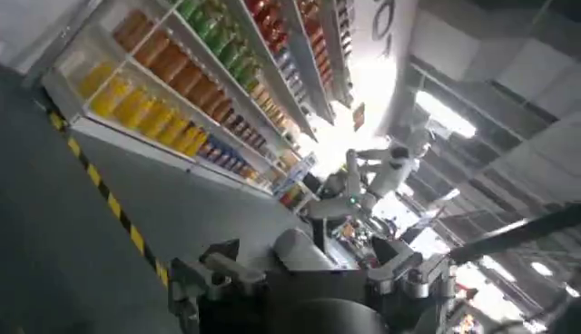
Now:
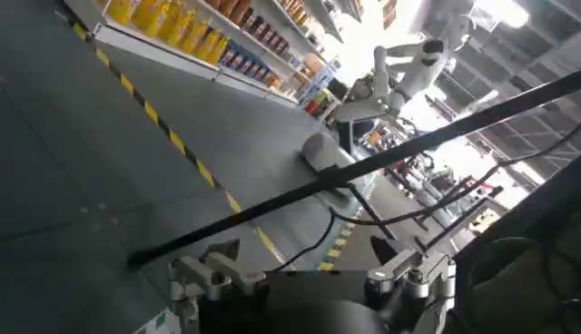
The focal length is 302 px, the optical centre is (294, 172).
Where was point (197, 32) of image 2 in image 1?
[177, 126]
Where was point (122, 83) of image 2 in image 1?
[88, 172]
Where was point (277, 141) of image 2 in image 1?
[248, 235]
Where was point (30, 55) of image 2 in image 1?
out of view
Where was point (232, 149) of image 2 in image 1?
[199, 246]
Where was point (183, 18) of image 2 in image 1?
[165, 114]
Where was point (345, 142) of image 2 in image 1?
[319, 238]
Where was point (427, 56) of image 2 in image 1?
[394, 160]
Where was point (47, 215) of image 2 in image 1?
out of view
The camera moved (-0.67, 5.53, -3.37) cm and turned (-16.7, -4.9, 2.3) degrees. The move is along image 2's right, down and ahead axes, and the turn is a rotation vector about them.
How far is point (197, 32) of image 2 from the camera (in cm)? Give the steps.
In image 1: (177, 126)
Lens distortion: small
Without the rotation = (177, 126) rotated by (16.7, 4.9, -2.3) degrees = (193, 37)
Disparity in y = 37 − 32 = 5 px, too small to triangulate
Estimated depth ≈ 192.4 cm
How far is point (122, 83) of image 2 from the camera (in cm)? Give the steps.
In image 1: (88, 172)
Lens distortion: small
Without the rotation = (88, 172) rotated by (16.7, 4.9, -2.3) degrees = (115, 92)
Disparity in y = 92 − 83 = 9 px, too small to triangulate
Estimated depth ≈ 128.5 cm
